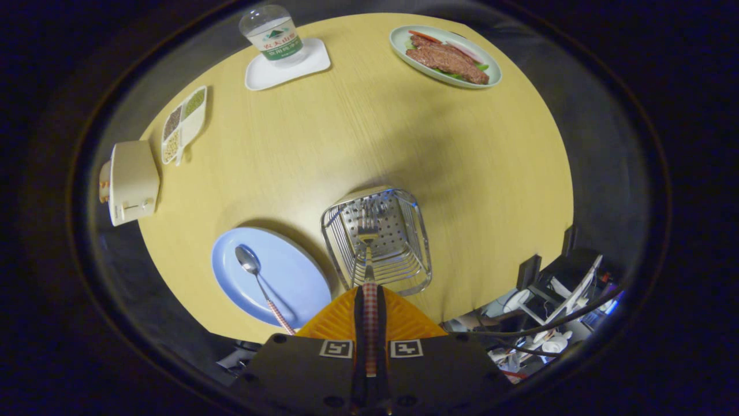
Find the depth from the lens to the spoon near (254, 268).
approx. 0.240m
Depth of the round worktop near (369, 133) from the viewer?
approx. 0.227m
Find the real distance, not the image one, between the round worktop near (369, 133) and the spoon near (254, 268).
approx. 0.283m
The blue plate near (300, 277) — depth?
approx. 0.257m
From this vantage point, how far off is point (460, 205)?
approx. 0.252m
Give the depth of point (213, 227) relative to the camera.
approx. 0.234m
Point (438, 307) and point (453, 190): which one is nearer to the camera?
point (453, 190)
